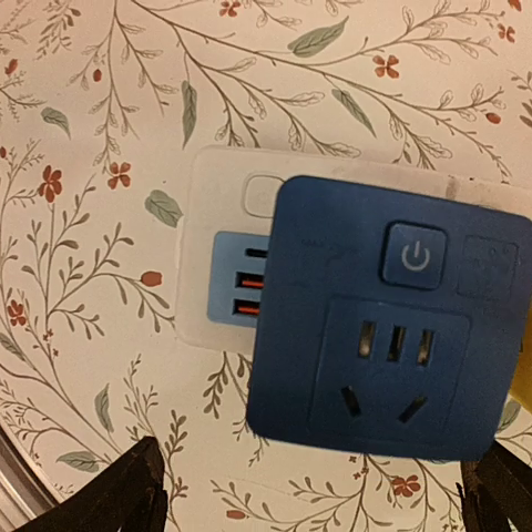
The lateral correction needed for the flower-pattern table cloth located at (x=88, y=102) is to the left.
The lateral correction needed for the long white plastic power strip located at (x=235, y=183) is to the left.
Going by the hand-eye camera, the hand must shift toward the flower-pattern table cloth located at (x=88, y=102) up.
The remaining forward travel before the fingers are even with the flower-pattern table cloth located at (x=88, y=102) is 12.7 cm.
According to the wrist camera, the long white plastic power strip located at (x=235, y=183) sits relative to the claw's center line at 5.7 cm up.
